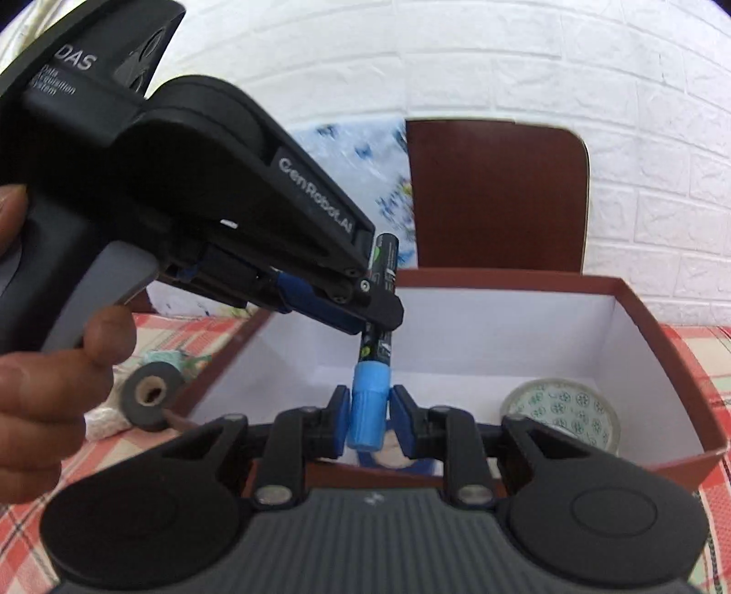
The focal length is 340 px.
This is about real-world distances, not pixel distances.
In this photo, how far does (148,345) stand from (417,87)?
1.626ft

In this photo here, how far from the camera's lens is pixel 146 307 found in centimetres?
53.5

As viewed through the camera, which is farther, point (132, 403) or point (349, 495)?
point (132, 403)

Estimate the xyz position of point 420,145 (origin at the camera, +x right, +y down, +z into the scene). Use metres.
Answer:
(0.050, -0.187, 0.339)

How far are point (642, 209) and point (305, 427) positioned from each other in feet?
1.509

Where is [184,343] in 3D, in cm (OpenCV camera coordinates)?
(-25.7, 3.7, 40.8)

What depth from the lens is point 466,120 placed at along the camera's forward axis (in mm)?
317

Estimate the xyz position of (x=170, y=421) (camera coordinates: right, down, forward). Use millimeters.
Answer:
(-106, 55, 147)

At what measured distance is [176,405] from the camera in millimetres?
156

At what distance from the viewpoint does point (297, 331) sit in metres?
0.289

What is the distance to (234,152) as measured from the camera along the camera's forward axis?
0.212 ft

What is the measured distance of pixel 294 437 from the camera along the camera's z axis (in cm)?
7.8

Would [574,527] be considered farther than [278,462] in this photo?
No

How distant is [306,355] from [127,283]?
23.8 cm

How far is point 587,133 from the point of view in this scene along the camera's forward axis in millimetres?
300

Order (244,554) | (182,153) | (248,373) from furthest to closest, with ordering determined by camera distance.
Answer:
(248,373)
(182,153)
(244,554)

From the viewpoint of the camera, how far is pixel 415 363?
1.024 ft

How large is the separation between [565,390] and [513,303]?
0.269 ft

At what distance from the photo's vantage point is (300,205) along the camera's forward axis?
85 mm

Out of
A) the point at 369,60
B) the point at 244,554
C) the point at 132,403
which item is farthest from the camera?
the point at 369,60

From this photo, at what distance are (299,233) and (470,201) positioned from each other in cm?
30.7

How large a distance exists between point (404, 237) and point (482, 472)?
0.348 metres

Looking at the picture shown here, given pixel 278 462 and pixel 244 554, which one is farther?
pixel 278 462
